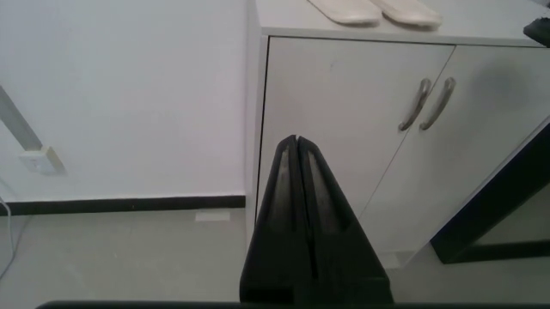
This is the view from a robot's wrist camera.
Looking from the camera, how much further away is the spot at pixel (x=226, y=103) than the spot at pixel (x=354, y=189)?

From the viewpoint, the spot at pixel (x=226, y=103) is farther than the spot at pixel (x=354, y=189) by approximately 10.7 cm.

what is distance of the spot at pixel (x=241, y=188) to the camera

Relative to the camera, the spot at pixel (x=241, y=188) sits at a depth of 75.5 cm.

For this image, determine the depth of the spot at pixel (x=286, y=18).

The picture puts the spot at pixel (x=286, y=18) at a depth of 26.7 cm.

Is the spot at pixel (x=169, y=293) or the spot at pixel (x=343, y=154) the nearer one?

In this photo, of the spot at pixel (x=169, y=293) and the spot at pixel (x=343, y=154), the one closer to the camera is the spot at pixel (x=343, y=154).

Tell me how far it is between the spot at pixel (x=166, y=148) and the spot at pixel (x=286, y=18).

The estimated distance from the spot at pixel (x=286, y=18) to the spot at pixel (x=166, y=148) is 45.6 cm.

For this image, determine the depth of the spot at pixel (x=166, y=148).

The depth of the spot at pixel (x=166, y=148) is 62.8 cm.

